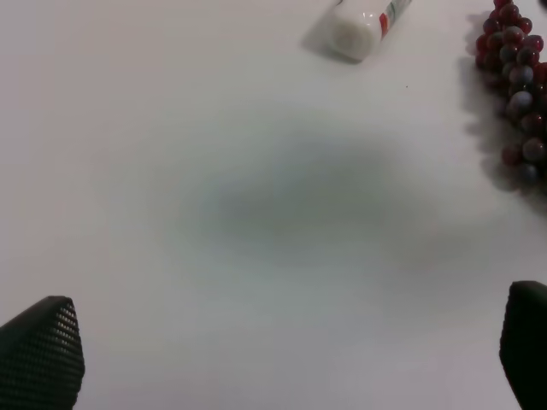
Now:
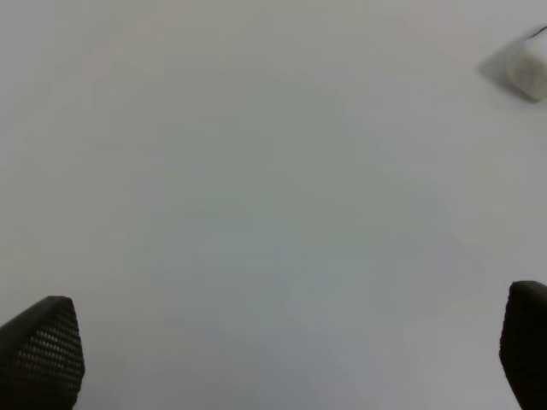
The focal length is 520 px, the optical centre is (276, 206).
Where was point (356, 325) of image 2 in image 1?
[251, 313]
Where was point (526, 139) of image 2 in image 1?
[358, 98]
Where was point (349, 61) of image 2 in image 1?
[179, 61]
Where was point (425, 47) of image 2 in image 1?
[247, 33]
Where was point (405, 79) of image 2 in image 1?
[237, 68]
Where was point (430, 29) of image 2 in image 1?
[248, 15]
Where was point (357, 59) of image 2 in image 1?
[186, 58]
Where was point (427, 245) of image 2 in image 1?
[297, 218]
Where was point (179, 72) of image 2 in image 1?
[1, 112]
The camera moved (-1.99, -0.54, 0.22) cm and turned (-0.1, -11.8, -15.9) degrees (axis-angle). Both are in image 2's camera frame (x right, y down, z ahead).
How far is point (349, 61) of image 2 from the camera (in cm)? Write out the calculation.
Same point in image 1: (179, 61)
Lens distortion: small
Corrected for the turn = (179, 61) rotated by (0.1, 11.8, 15.9) degrees = (329, 55)
Disparity in x = 329 − 349 = -20 px
Pixels from centre = 329 − 276 = 53 px
Depth = (focal length × move right − pixels from centre × move ahead) / disparity = (520 × (-1.99) − 53 × 0.22) / (-20) = (-1034.8 − 11.66) / (-20) = -1046.46 / (-20) = 52.3 cm
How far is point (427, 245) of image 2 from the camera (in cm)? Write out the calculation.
Same point in image 1: (297, 218)
Lens distortion: small
Corrected for the turn = (297, 218) rotated by (0.1, 11.8, 15.9) degrees = (401, 238)
Disparity in x = 401 − 427 = -26 px
Pixels from centre = 401 − 276 = 125 px
Depth = (focal length × move right − pixels from centre × move ahead) / disparity = (520 × (-1.99) − 125 × 0.22) / (-26) = (-1034.8 − 27.5) / (-26) = -1062.3 / (-26) = 40.9 cm
